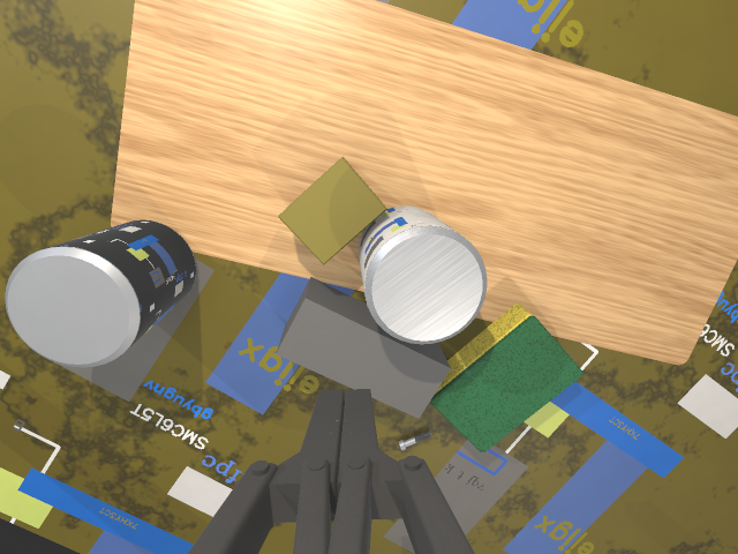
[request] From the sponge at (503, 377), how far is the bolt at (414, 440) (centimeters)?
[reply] 10.8 cm
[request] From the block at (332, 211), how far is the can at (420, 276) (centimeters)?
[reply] 8.1 cm
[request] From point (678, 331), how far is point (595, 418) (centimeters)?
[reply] 11.0 cm
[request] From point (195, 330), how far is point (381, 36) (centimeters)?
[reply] 27.7 cm
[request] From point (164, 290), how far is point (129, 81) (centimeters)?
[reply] 15.8 cm
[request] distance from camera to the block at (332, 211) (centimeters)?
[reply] 29.3 cm
